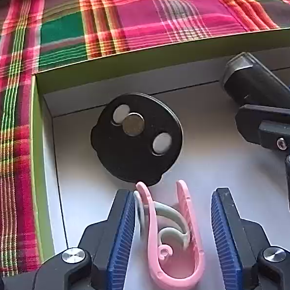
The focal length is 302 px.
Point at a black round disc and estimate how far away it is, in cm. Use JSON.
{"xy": [136, 144], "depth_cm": 13.5}
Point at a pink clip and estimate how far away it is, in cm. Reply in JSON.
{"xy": [172, 243], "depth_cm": 11.6}
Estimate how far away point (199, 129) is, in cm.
16.4
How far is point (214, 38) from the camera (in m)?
0.161
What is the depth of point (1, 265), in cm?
11.3
